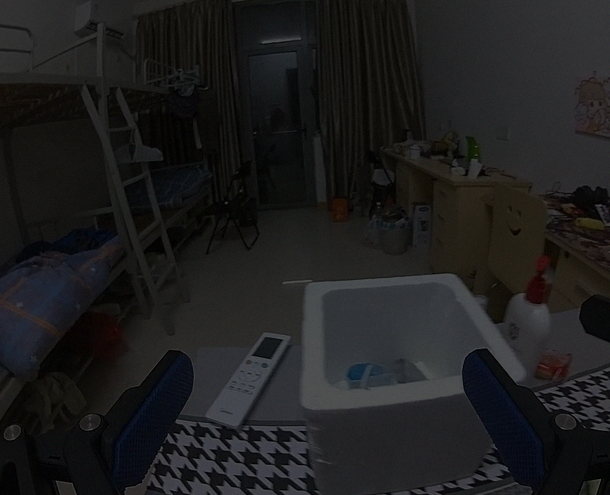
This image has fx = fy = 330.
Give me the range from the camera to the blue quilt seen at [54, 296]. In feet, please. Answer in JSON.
{"result_ft": 3.0}
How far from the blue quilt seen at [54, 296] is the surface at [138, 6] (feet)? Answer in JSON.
{"result_ft": 13.1}
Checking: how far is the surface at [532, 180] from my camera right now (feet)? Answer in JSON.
{"result_ft": 5.4}
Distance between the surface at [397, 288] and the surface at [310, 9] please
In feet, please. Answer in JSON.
{"result_ft": 13.2}
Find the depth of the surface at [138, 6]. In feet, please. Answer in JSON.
{"result_ft": 9.5}
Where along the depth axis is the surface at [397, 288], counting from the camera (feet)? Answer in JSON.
{"result_ft": 1.1}
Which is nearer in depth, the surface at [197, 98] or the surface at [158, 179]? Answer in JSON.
{"result": "surface at [197, 98]"}
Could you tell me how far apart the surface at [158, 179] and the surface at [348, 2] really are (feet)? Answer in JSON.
{"result_ft": 9.6}
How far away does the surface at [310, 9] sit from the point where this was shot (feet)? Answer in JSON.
{"result_ft": 10.3}
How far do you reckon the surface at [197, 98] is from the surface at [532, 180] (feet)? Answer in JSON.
{"result_ft": 9.0}
